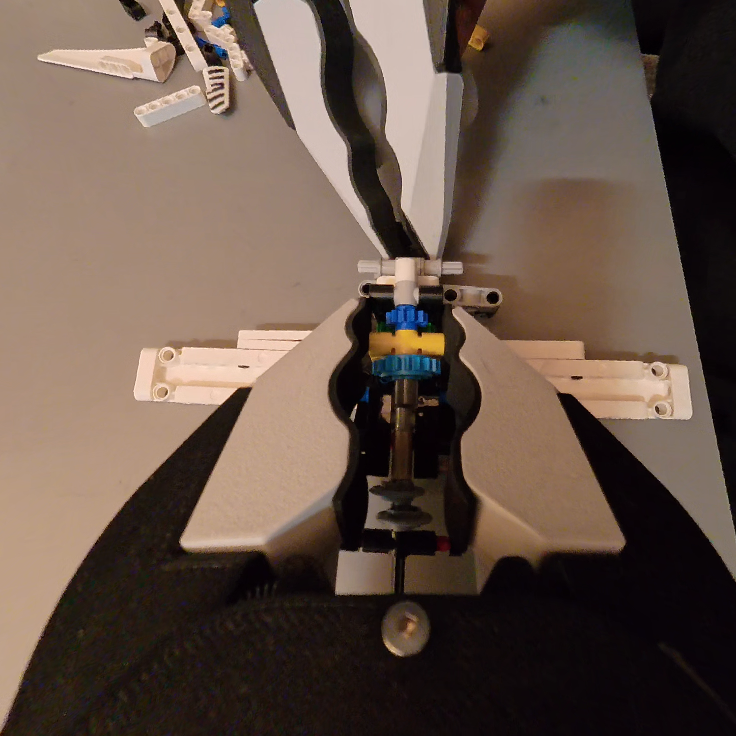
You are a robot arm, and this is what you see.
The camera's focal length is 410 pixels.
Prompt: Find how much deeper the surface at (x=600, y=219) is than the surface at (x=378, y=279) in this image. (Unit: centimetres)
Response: By about 4.4 cm.

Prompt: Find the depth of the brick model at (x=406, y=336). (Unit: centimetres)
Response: Approximately 12.8 cm.

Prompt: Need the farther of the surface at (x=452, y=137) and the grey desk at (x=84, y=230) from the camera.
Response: Probably the grey desk at (x=84, y=230).

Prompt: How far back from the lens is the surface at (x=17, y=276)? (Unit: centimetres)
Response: Its depth is about 22.6 cm.

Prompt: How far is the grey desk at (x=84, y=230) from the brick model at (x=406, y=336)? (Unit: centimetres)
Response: 19.9 cm

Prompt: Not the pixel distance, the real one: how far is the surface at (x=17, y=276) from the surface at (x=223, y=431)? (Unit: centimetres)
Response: I get 20.8 cm.

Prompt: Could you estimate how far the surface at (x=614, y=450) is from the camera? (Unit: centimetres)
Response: The camera is 7.5 cm from the surface at (x=614, y=450).

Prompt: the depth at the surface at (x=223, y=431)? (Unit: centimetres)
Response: I'd estimate 8.8 cm.

